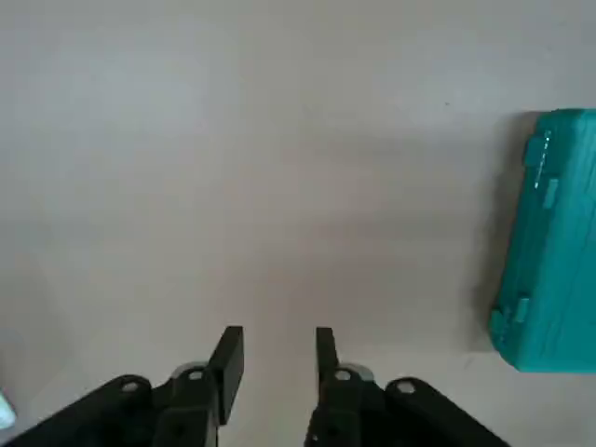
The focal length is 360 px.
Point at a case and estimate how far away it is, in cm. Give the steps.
Pixel: (543, 318)
Endpoints: (542, 115), (542, 371)
Span in the image = 371 - 115 = 256 px
Physical span: about 33.6 cm
Distance = focal length * physical span / span in the image = 360 * 33.6 / 256 = 47.2 cm
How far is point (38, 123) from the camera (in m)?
0.42
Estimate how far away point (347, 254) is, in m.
0.49
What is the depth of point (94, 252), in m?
0.47
